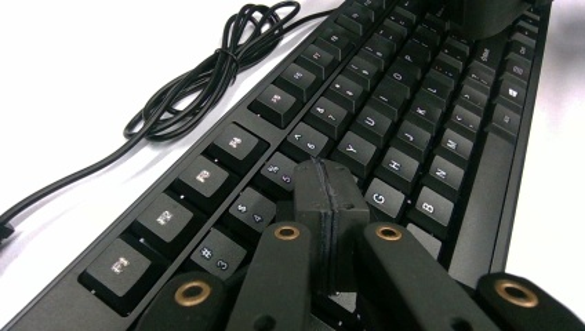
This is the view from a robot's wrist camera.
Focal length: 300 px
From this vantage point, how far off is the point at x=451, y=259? 11.0 cm
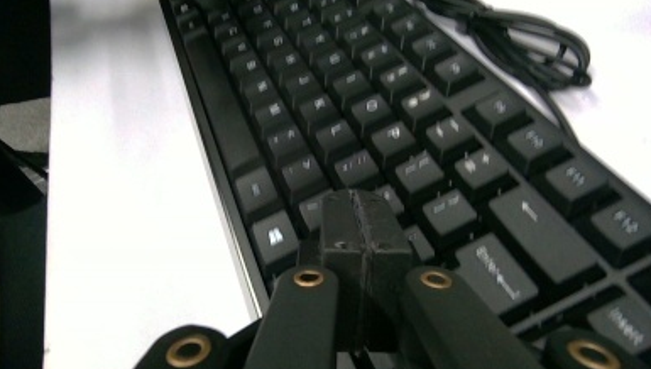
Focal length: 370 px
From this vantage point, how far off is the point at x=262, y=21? 21.3 cm
